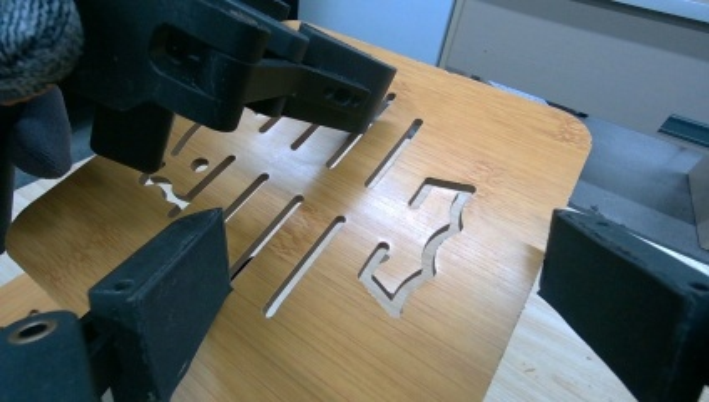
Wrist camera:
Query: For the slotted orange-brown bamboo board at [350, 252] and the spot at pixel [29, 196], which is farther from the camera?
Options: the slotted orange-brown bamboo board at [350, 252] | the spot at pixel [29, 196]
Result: the spot at pixel [29, 196]
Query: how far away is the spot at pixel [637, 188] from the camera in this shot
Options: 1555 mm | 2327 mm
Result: 1555 mm
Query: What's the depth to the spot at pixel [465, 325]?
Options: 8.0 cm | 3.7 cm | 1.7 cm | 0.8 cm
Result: 8.0 cm
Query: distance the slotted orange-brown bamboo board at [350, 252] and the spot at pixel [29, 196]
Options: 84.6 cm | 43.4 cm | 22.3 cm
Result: 43.4 cm
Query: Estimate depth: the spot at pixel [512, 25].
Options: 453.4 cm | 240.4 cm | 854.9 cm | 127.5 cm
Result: 127.5 cm
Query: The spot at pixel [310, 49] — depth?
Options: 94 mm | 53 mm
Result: 94 mm
